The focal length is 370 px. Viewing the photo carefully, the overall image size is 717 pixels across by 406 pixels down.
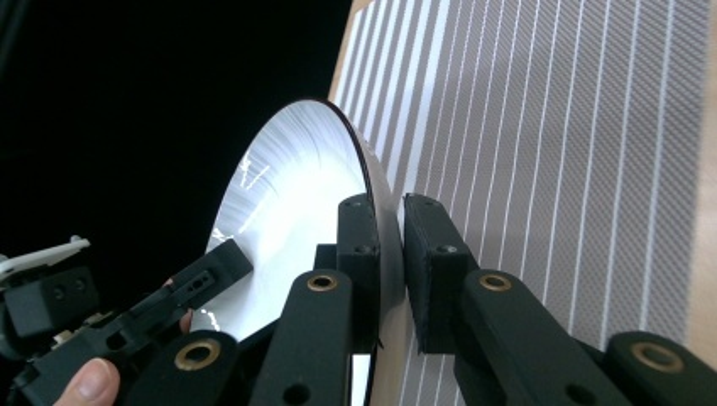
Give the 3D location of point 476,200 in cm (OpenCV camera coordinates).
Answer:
(6.9, -0.1, 21.4)

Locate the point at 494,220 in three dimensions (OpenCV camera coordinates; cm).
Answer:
(7.5, 1.0, 20.1)

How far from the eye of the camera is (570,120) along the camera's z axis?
0.181 m

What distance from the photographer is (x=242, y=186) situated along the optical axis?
222mm

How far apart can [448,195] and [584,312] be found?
0.100m

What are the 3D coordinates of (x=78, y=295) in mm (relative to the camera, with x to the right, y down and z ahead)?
(-172, 57, 225)

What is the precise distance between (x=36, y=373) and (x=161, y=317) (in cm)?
6.5

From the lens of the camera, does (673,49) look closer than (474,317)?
No

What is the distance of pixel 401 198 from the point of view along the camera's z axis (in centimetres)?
26.7

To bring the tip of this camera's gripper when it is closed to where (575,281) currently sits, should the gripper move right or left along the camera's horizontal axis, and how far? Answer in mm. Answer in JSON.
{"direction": "right", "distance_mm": 87}

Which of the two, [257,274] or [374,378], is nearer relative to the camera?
[374,378]

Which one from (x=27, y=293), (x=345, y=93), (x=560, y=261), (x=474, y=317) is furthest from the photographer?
(x=345, y=93)

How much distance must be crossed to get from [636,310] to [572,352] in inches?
4.73

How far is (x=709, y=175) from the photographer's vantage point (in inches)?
5.29

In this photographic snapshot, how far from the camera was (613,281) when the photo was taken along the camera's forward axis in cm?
14.9

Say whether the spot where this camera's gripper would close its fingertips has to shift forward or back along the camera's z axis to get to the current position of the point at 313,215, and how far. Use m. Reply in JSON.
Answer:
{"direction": "forward", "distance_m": 0.077}

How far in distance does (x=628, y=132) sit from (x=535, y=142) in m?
0.042

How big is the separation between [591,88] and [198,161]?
861 mm

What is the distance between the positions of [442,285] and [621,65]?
0.530 ft

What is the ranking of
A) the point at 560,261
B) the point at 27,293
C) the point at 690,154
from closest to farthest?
the point at 690,154, the point at 560,261, the point at 27,293

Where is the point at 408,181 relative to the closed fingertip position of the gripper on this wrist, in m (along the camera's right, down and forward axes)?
(0.028, -0.022, 0.153)

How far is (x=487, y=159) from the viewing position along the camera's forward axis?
0.215 m

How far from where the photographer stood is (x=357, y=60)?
0.377 meters

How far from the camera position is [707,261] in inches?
5.07

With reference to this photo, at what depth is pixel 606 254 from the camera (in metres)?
0.154

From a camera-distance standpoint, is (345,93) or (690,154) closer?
(690,154)

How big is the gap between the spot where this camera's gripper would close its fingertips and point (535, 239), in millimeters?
104
